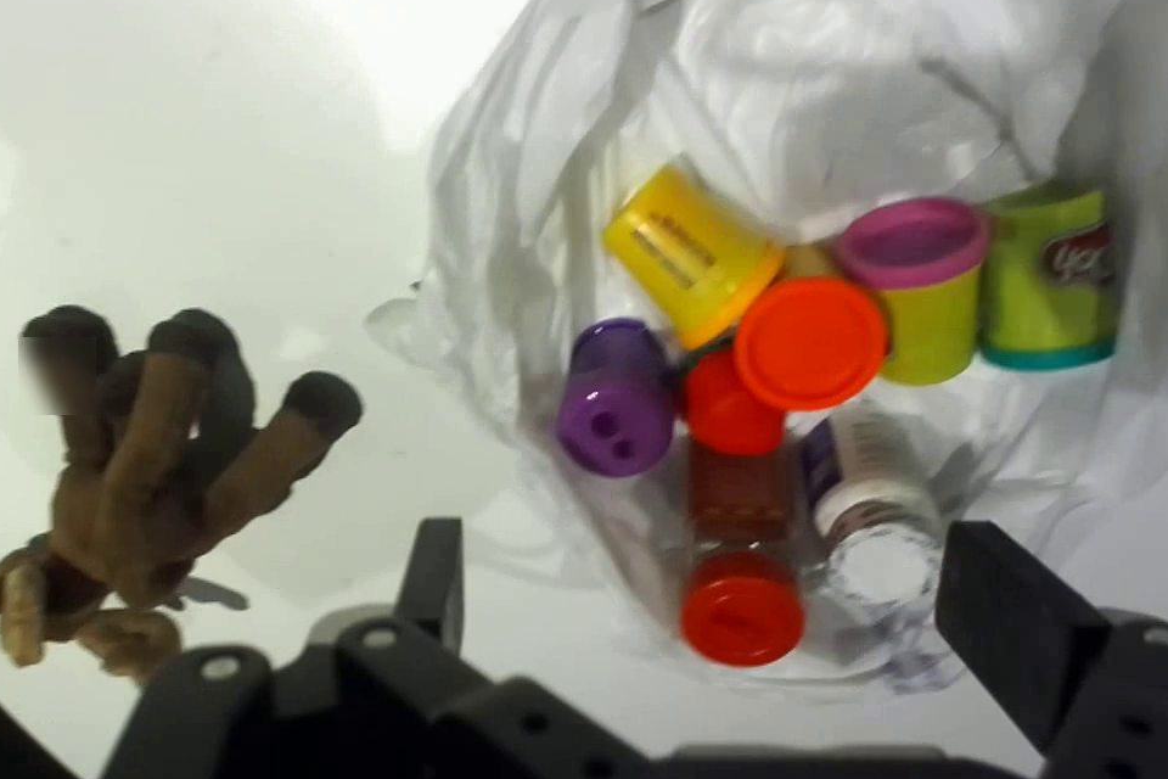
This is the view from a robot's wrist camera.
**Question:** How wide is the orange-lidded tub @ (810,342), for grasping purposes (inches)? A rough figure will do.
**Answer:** 2 in or so.

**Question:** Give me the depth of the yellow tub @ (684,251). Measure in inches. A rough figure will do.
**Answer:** It's roughly 13 in from the lens.

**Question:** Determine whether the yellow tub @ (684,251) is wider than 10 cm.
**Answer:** no

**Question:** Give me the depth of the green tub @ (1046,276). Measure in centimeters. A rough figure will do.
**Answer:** I'd say 31 cm.

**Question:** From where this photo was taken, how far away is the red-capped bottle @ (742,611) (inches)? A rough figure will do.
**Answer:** The camera is 12 in from the red-capped bottle @ (742,611).

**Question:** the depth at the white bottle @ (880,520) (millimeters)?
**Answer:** 321 mm from the camera.

